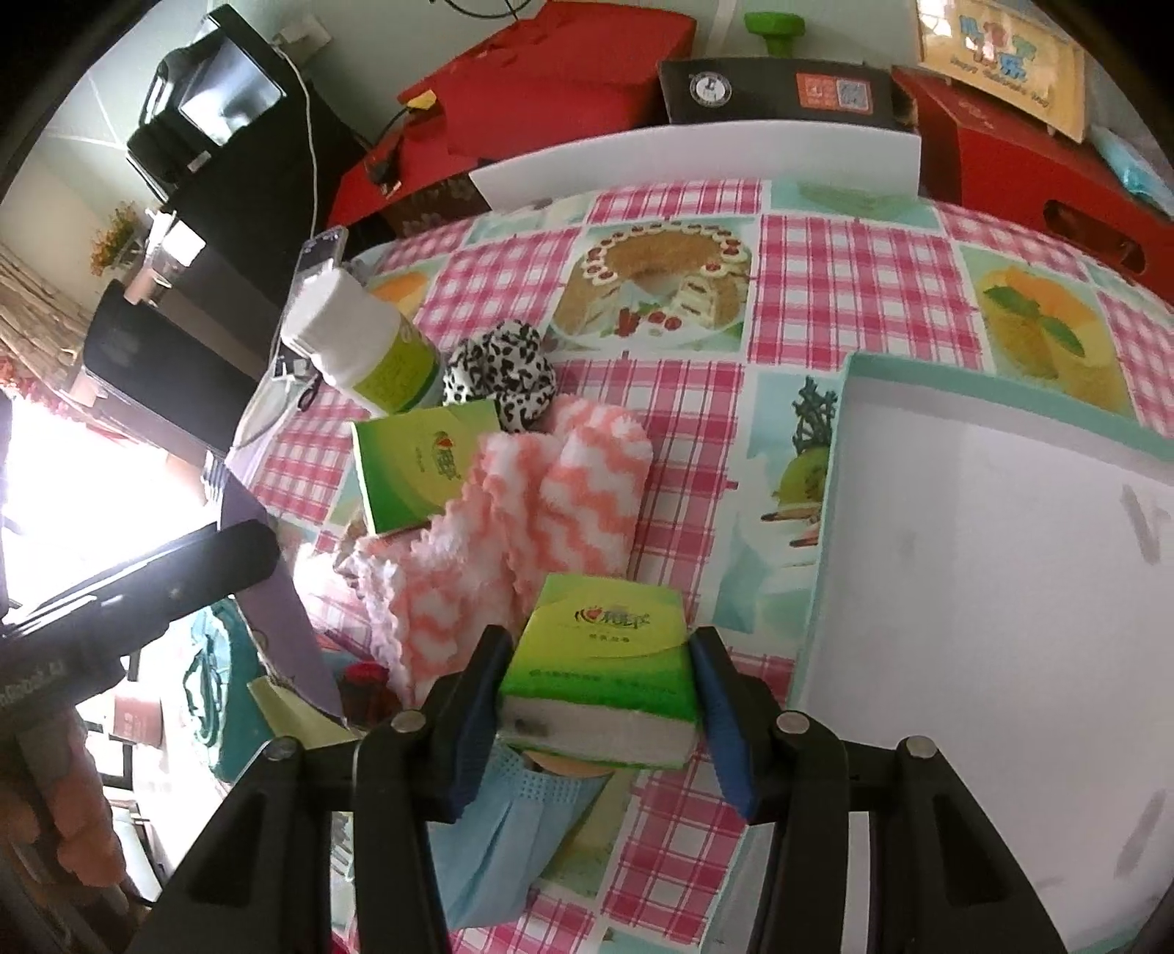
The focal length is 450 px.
Query: Could you tell me whether the tissue pack near x=596, y=684 would fit into a gap 30 millimeters wide? (Y/N)
Result: N
Query: How far do you reckon the pink-white chevron cloth near x=552, y=501 is from the tissue pack near x=596, y=684?
Result: The pink-white chevron cloth near x=552, y=501 and the tissue pack near x=596, y=684 are 76 millimeters apart.
